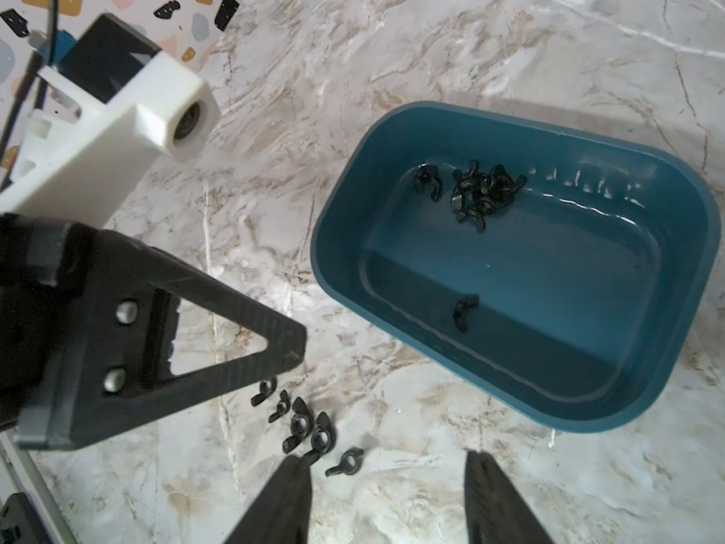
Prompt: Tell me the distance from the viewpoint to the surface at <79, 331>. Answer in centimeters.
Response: ~12.3 cm

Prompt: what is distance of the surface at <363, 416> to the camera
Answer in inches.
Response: ~12.2 in

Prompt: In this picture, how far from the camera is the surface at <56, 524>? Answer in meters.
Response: ~0.423 m

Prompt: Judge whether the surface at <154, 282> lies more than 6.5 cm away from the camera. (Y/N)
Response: Y

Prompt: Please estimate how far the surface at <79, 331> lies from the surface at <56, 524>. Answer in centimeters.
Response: ~43.9 cm

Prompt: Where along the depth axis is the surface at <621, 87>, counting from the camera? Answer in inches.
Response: ~11.5 in

